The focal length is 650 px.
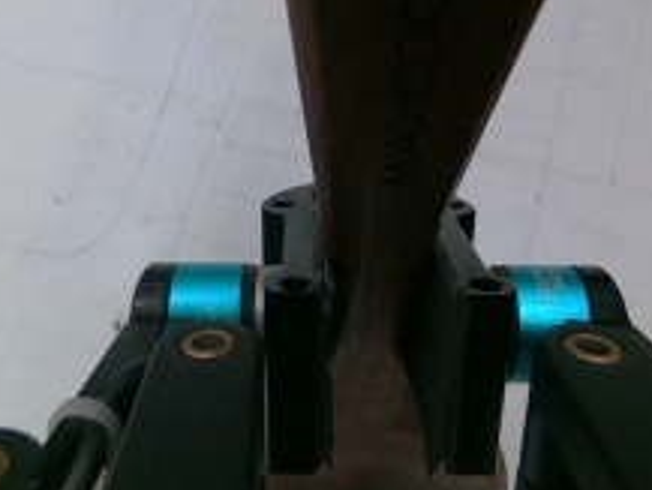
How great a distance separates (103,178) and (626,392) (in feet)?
0.759

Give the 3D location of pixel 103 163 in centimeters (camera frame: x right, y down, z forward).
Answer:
(-9.0, -3.3, 26.0)

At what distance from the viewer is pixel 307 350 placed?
78 mm

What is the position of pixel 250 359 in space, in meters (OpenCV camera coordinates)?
(-0.008, 0.011, 0.066)

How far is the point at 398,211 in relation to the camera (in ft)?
0.258

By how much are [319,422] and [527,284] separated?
0.031 m

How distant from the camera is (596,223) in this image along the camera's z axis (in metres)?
0.235

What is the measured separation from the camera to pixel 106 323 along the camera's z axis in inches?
9.57

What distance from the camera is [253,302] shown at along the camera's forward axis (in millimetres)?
79

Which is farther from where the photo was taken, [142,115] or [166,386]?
[142,115]

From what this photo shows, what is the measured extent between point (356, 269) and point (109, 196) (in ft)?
0.628

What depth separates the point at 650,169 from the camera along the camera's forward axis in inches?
9.35

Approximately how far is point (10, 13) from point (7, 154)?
7.0 centimetres

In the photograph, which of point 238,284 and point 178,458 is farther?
point 238,284

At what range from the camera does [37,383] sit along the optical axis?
240 millimetres

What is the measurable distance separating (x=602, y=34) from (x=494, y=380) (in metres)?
0.216

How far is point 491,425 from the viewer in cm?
8.1

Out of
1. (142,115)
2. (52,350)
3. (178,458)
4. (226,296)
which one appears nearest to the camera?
(178,458)

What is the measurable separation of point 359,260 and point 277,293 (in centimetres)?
1.5

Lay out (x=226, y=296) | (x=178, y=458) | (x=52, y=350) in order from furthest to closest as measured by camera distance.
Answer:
1. (x=52, y=350)
2. (x=226, y=296)
3. (x=178, y=458)

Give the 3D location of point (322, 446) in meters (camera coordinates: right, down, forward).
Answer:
(-0.001, 0.026, 0.085)

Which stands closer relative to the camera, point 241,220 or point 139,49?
point 241,220

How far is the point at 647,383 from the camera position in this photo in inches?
2.49
